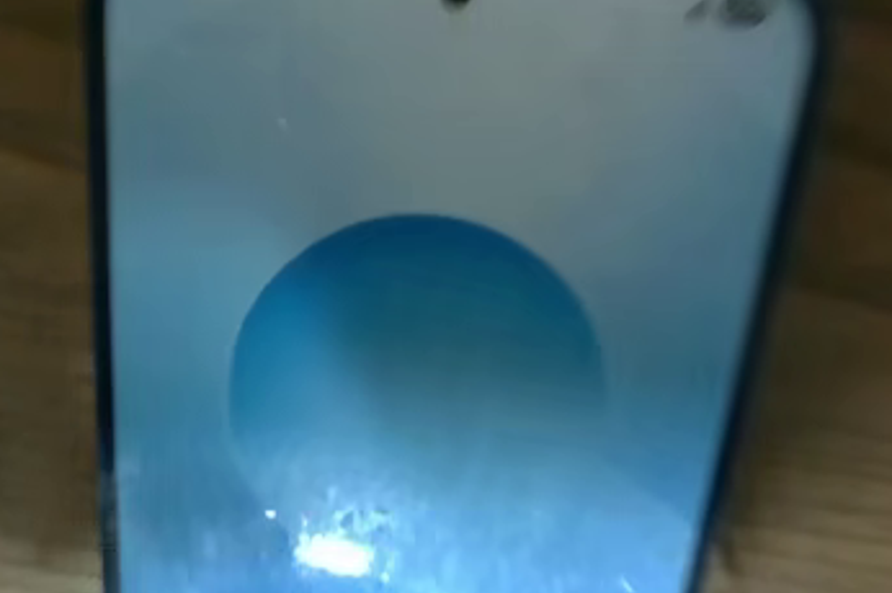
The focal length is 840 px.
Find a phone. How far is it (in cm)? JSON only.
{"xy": [447, 148], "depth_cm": 9.6}
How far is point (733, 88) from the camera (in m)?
0.093
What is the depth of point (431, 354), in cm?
10.4
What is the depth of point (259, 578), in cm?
11.5
